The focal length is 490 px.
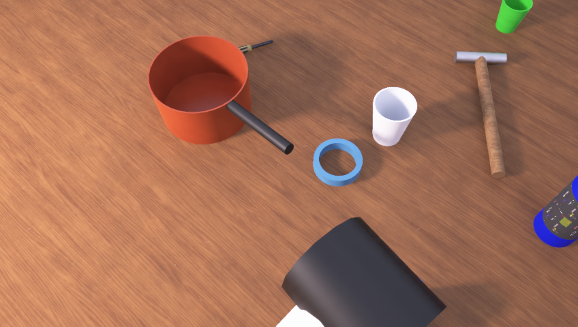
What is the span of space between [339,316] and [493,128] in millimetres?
809

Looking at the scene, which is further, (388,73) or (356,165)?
(388,73)

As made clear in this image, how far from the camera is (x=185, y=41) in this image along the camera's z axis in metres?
1.025

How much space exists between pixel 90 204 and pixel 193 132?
0.802 feet

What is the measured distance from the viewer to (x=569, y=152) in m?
1.002

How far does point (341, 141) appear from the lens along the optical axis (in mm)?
996

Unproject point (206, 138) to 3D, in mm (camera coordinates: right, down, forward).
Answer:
(-170, -51, 1006)

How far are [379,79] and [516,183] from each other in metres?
0.361

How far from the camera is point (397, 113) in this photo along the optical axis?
3.304 feet

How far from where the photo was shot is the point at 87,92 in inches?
43.30

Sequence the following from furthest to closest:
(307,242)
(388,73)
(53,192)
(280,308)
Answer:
(388,73), (53,192), (307,242), (280,308)

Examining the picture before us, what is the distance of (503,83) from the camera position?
3.587ft

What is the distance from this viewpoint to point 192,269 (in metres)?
0.893

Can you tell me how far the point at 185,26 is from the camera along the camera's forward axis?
1.195 m

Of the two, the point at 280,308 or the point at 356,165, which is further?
the point at 356,165

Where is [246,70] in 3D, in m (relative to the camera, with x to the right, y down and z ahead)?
(-0.087, -0.191, 1.007)

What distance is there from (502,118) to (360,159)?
0.332m
